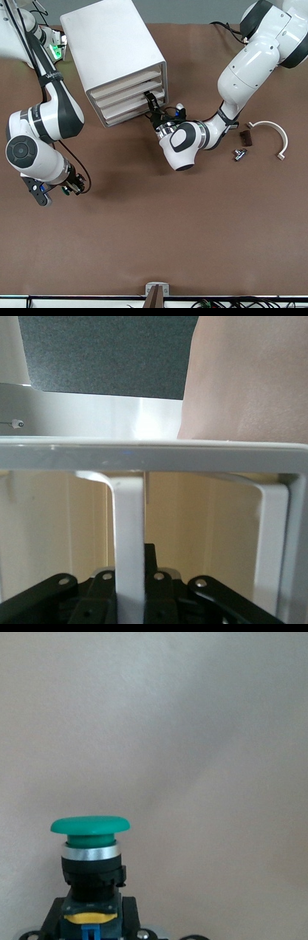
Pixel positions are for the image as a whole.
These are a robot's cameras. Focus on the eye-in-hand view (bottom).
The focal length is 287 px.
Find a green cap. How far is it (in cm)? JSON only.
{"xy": [90, 826], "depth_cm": 12.8}
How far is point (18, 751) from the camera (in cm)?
27.3
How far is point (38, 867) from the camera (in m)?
0.297
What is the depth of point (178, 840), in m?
0.295
